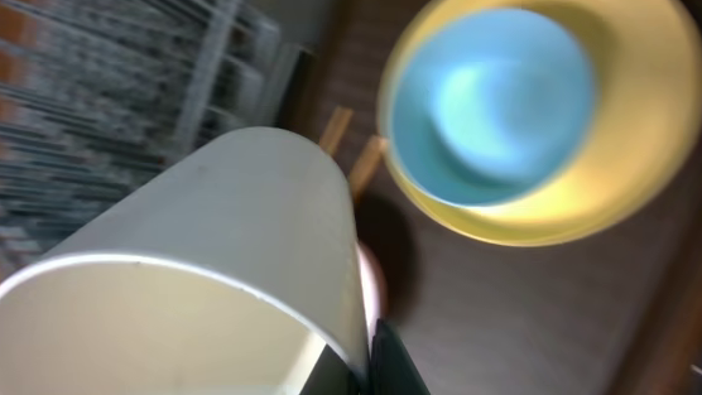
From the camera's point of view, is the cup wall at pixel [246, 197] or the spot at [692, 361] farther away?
The spot at [692, 361].
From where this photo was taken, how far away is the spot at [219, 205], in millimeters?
88 mm.
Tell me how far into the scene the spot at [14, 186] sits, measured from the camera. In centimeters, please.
52.7 cm.
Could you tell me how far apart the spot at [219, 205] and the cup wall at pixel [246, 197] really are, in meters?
0.008 m.
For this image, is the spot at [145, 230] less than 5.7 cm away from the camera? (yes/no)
No.
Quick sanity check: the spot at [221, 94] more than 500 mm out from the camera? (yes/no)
No.
